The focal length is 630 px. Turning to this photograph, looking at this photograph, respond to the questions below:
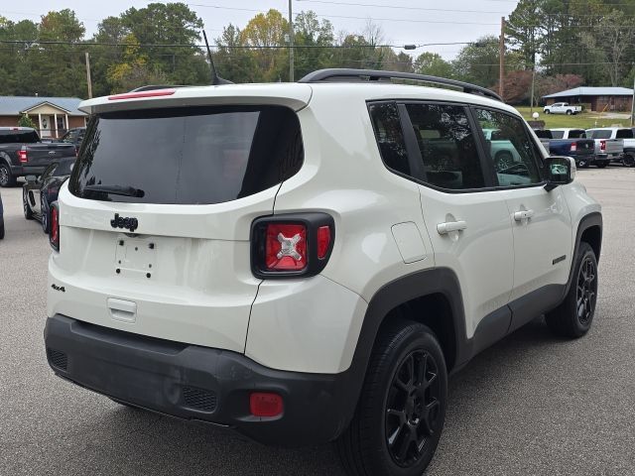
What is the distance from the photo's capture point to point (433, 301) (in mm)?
3217

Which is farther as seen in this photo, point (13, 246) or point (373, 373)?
point (13, 246)

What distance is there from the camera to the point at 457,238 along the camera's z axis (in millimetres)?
3234

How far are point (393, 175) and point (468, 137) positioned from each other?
3.21ft

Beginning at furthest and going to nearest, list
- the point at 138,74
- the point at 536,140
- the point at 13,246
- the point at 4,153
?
the point at 138,74 → the point at 4,153 → the point at 13,246 → the point at 536,140

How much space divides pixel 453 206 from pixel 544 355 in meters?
2.06

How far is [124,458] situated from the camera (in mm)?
3285

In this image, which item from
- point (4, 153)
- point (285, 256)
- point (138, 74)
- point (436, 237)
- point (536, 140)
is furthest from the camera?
point (138, 74)

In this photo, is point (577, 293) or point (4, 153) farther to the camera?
point (4, 153)

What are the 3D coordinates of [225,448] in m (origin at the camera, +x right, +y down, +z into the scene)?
(-0.49, 1.13, 3.37)

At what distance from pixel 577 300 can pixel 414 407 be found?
102 inches

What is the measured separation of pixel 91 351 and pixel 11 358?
2378 millimetres

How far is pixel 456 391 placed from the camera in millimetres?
4082

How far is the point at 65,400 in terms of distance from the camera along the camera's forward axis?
3.99 metres

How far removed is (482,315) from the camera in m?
3.54

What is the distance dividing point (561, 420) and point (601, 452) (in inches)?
14.7

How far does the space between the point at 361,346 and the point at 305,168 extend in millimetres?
758

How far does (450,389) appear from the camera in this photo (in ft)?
13.5

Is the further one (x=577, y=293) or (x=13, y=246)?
(x=13, y=246)

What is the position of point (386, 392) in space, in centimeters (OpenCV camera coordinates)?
(30, 67, 275)

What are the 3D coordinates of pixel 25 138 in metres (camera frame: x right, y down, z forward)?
(-9.28, -3.17, 20.05)

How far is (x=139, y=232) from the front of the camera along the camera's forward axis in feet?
8.87

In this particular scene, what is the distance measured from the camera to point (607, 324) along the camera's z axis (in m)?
5.46
